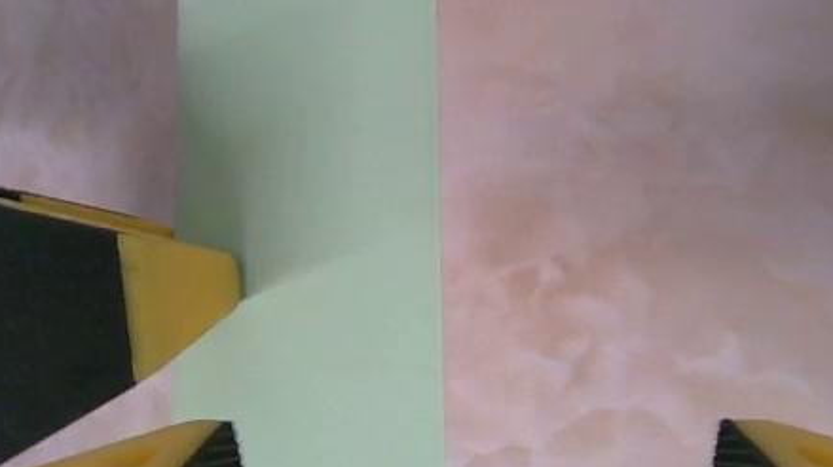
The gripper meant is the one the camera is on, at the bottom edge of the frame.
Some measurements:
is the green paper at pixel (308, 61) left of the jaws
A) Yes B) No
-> A
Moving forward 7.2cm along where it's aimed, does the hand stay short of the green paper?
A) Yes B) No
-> A
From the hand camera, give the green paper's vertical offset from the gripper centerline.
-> up 0.6cm
